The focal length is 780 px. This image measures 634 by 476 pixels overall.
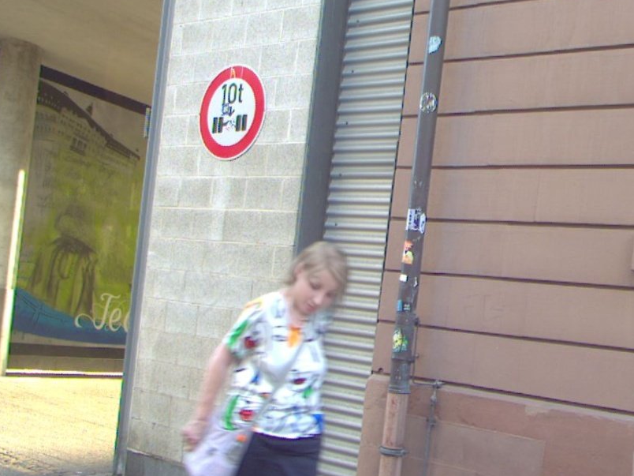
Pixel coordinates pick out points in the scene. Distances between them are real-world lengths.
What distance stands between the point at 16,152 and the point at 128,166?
2.47 metres

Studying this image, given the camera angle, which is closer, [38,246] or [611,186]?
[611,186]

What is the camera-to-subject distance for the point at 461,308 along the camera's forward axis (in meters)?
3.91

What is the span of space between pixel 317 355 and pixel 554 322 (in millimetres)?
1158

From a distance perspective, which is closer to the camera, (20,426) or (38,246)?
(20,426)

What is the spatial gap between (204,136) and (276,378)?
95.4 inches

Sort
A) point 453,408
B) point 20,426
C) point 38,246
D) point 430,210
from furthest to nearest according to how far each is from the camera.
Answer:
1. point 38,246
2. point 20,426
3. point 430,210
4. point 453,408

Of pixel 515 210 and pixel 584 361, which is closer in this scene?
pixel 584 361

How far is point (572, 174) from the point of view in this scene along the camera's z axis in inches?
143

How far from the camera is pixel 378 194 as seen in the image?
15.3 ft

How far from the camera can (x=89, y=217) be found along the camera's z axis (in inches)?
495

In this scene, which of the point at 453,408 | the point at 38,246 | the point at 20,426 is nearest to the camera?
the point at 453,408

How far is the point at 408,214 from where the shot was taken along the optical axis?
4196mm

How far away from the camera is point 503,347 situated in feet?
12.3

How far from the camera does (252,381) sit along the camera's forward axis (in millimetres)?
3251

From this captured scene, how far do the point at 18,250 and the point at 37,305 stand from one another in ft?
4.11

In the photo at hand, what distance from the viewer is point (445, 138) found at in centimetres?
412

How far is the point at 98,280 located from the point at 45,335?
1.17 m

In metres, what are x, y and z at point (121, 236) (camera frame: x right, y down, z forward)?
(-3.07, 0.02, 13.02)

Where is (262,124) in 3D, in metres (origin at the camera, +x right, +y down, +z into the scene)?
(-0.31, -0.66, 4.97)

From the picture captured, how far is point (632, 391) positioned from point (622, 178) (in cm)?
94

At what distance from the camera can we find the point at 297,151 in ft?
15.8

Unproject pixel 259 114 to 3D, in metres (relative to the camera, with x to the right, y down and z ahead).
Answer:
(-0.33, -0.72, 4.99)
